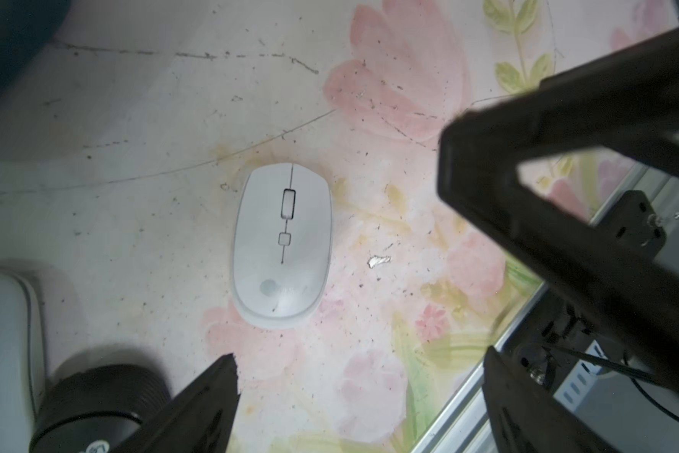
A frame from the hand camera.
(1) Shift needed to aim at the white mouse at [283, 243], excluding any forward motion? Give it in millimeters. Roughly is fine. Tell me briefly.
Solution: Jog 45 millimeters left and 11 millimeters up.
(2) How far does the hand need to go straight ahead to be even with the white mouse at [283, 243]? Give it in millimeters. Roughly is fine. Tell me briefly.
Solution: About 66 millimeters, forward only.
